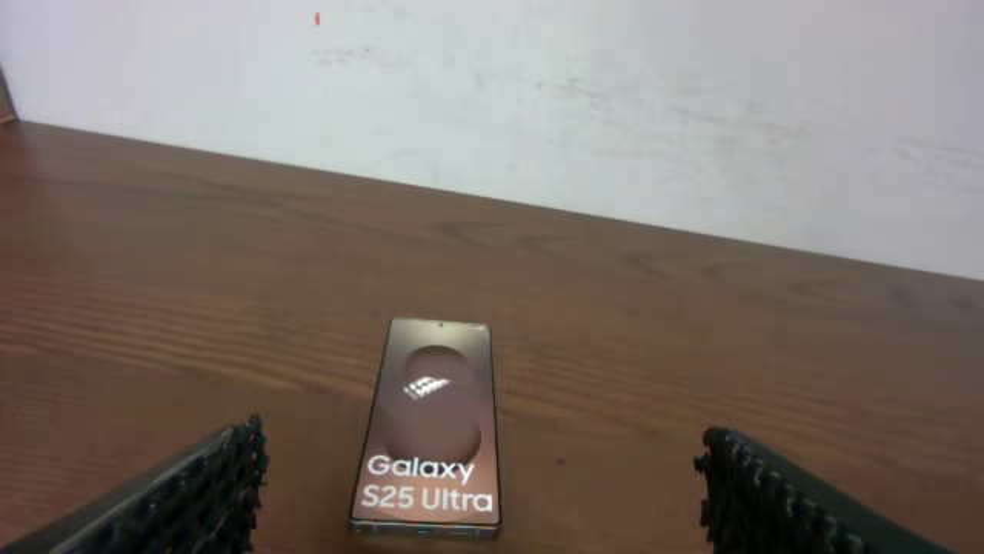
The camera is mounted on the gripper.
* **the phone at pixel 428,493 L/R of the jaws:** Left
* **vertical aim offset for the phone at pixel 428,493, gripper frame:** Down 140 millimeters
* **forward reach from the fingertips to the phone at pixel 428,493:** 111 millimeters
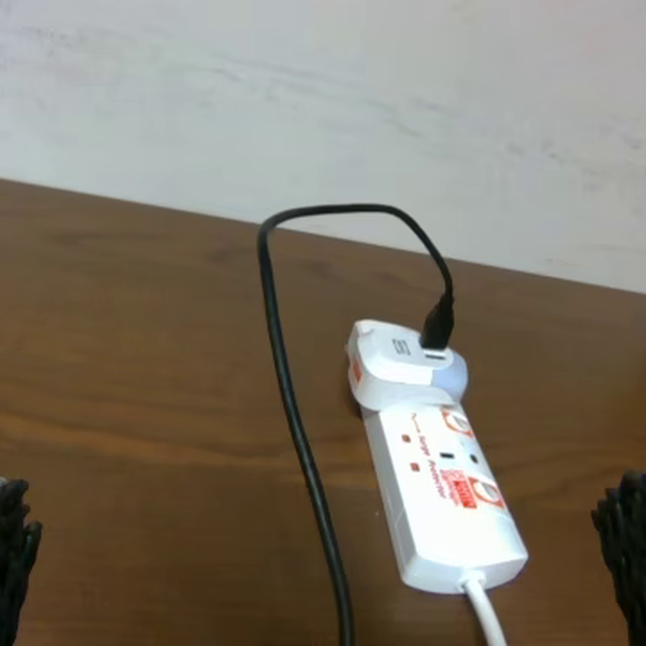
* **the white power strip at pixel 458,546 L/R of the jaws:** Right
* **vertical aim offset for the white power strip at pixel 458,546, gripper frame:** Down 147 millimeters
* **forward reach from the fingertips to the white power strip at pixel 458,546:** 141 millimeters
